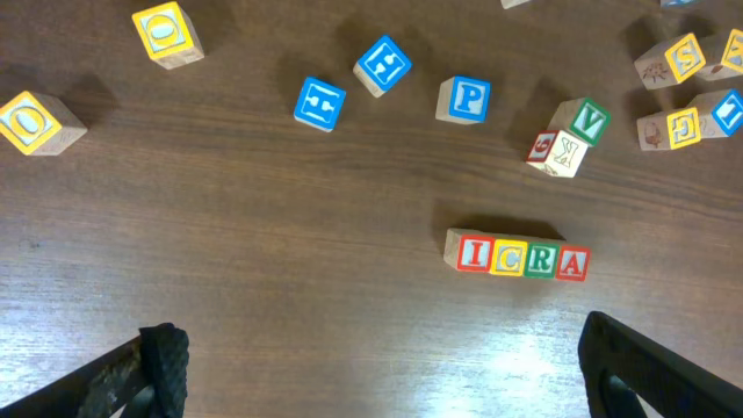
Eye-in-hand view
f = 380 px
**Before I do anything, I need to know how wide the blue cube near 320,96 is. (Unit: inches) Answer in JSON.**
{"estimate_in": 1.2}

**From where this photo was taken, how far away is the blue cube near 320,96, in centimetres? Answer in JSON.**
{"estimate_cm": 27.0}

